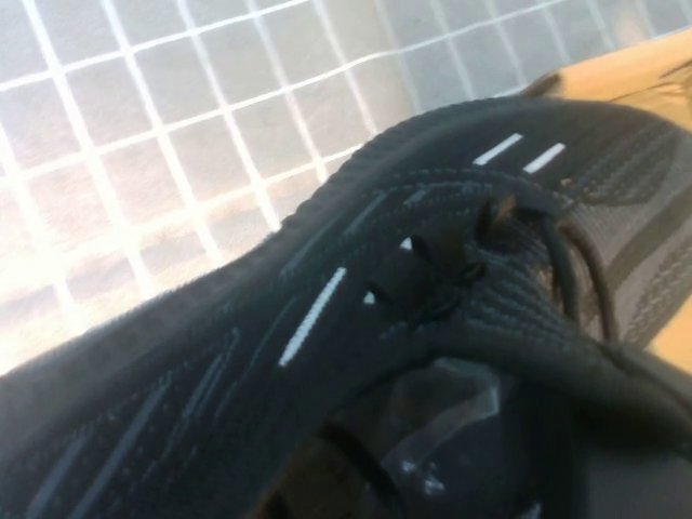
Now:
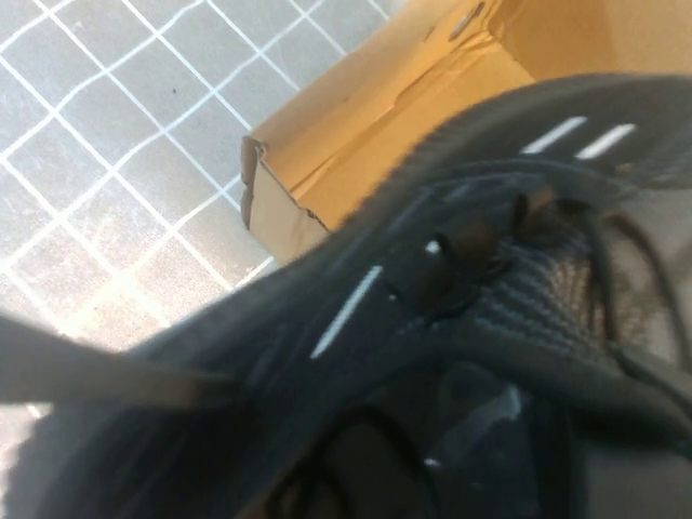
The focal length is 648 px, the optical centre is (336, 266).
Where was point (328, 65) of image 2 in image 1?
[542, 55]
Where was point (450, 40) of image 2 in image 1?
[660, 76]
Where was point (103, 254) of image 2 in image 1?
[308, 136]
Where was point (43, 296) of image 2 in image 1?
[248, 151]
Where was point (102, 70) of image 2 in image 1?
out of view
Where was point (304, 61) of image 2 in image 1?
[524, 43]
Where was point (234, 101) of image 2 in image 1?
[457, 52]
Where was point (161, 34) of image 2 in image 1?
out of view
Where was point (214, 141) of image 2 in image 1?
[430, 79]
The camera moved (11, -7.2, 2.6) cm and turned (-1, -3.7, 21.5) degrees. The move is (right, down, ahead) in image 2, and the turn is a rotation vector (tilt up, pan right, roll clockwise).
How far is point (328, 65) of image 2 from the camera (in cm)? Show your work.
Match in image 1: (542, 55)
Lens distortion: small
Corrected for the turn = (542, 55) rotated by (1, 3.7, -21.5) degrees = (493, -32)
Disparity in x = 493 - 328 = 165 px
Pixels from centre = 493 - 336 = 157 px
Depth = (focal length * move right - pixels from centre * move ahead) / disparity = (648 * 11 - 157 * 2.6) / 165 = (7128 - 408.2) / 165 = 6719.8 / 165 = 40.7 cm
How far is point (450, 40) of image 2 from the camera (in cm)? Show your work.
Match in image 1: (660, 76)
Lens distortion: small
Corrected for the turn = (660, 76) rotated by (1, 3.7, -21.5) degrees = (616, -60)
Disparity in x = 616 - 450 = 166 px
Pixels from centre = 616 - 336 = 280 px
Depth = (focal length * move right - pixels from centre * move ahead) / disparity = (648 * 11 - 280 * 2.6) / 166 = (7128 - 728) / 166 = 6400 / 166 = 38.6 cm
